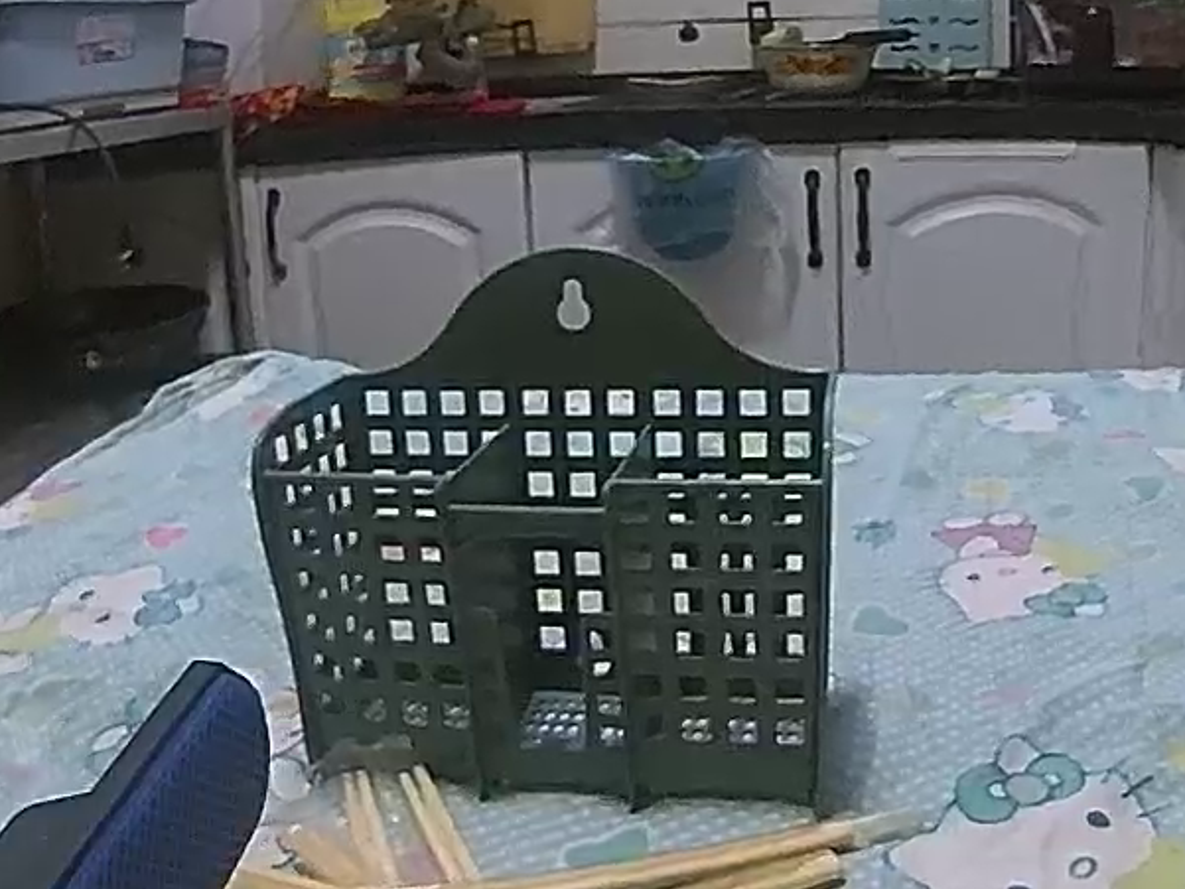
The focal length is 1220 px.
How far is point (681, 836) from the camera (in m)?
0.34
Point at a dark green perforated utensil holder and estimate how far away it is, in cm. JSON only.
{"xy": [549, 550], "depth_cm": 35.5}
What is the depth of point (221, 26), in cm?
178.1
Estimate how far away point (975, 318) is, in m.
1.55
